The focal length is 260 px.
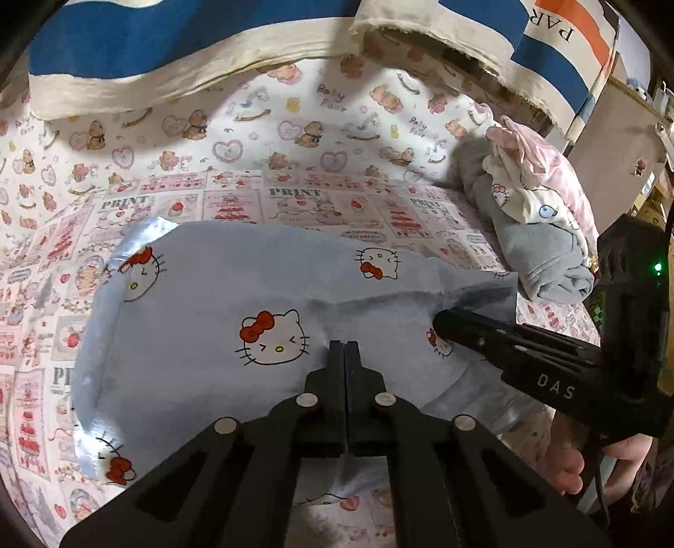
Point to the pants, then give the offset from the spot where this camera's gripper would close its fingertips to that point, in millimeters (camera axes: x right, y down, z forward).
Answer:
[201,358], offset (-58, -2, -32)

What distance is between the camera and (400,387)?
0.126 meters

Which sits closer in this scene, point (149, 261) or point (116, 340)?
point (116, 340)

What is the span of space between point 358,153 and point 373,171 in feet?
0.131

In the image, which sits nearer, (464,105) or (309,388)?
(309,388)

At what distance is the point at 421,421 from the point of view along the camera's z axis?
6.8 centimetres

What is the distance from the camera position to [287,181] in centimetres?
25.6

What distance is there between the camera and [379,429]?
0.229 ft

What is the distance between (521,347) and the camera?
0.350ft

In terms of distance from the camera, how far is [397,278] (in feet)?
0.523

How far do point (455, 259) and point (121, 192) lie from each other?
357mm

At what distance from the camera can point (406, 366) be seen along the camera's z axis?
0.441 ft

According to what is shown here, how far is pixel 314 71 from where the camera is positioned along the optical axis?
197 millimetres

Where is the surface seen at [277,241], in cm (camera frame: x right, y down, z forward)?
(-3.3, -2.3, 14.5)

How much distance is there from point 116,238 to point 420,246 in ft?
0.920

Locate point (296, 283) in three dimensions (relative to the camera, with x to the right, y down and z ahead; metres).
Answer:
(-0.021, 0.001, 0.135)

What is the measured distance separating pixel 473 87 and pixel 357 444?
57.1cm

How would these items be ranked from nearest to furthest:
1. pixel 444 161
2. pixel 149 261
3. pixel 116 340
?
pixel 116 340, pixel 149 261, pixel 444 161
